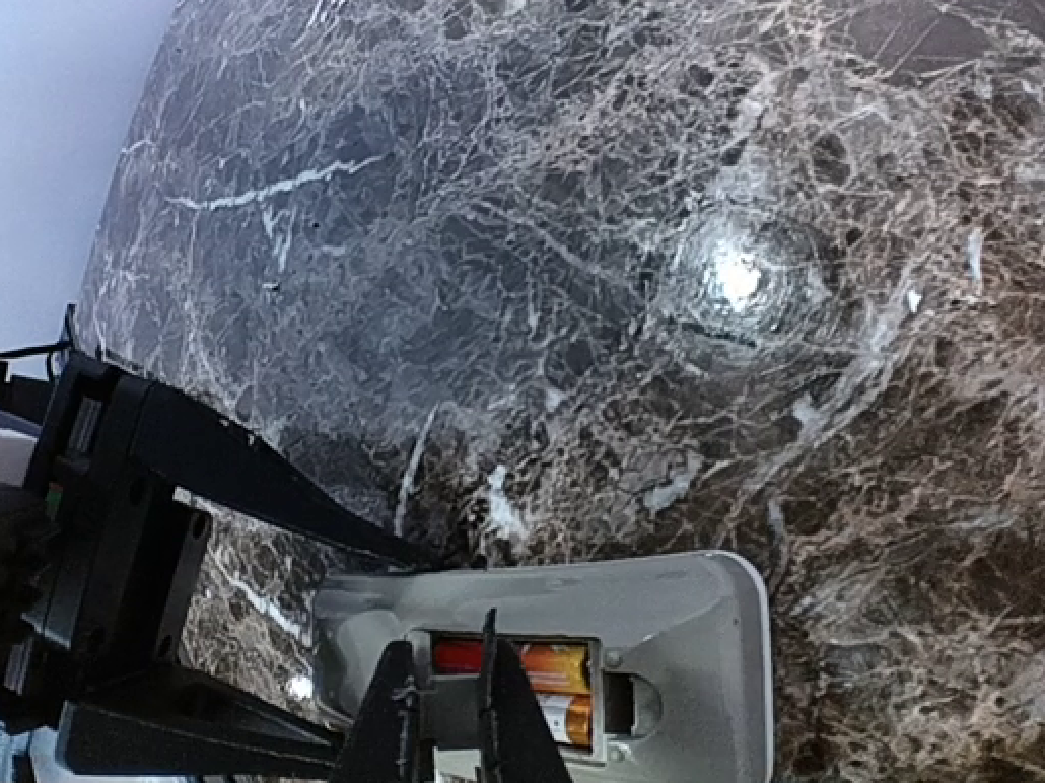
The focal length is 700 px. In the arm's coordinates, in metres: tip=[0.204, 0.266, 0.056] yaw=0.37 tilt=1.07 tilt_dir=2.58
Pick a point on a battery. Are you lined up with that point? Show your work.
Battery: pixel (552, 664)
Where the gripper would land, going straight down: (574, 645)
Gap right in the image ≈ -0.005 m
Gap up in the image ≈ -0.005 m
Image right, in the arm's axes = (cos(yaw), sin(yaw)) = (cos(0.37), sin(0.37)) = (0.932, 0.362)
Image up, in the arm's axes = (-sin(yaw), cos(yaw)) = (-0.362, 0.932)
Move = gap right × image right + gap up × image up = -0.005 × (0.932, 0.362) + (-0.005) × (-0.362, 0.932) = (-0.003, -0.006) m
Target = tip + move = (0.204, 0.266) + (-0.003, -0.006) = (0.201, 0.260) m
Length of the move = √((-0.003)² + (-0.006)²) = 0.007 m
Lined up (within 0.02 m)? 0.007 < 0.02, so yes
